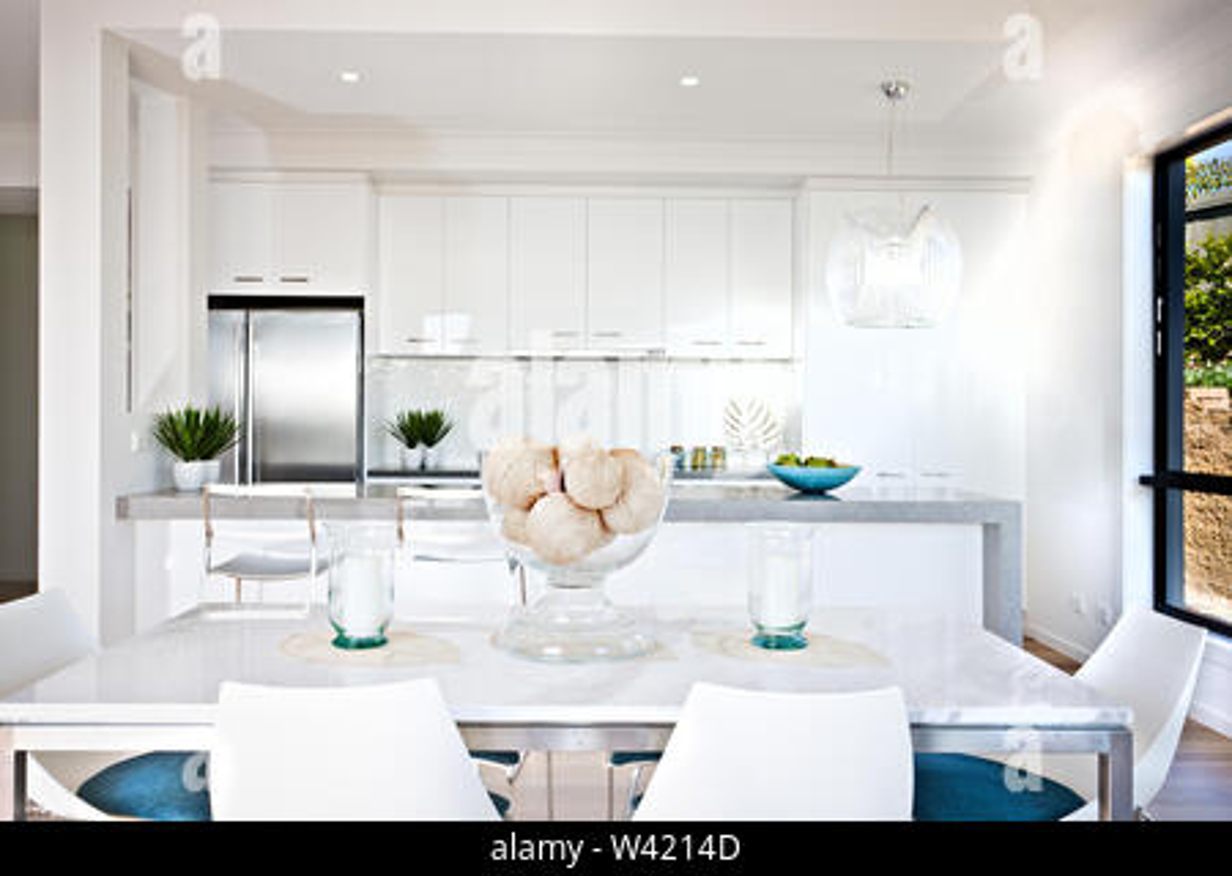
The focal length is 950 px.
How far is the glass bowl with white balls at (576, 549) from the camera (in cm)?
149.2
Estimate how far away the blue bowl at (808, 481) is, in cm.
316.8
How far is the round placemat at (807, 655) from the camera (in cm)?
159.1
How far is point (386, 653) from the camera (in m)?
1.573
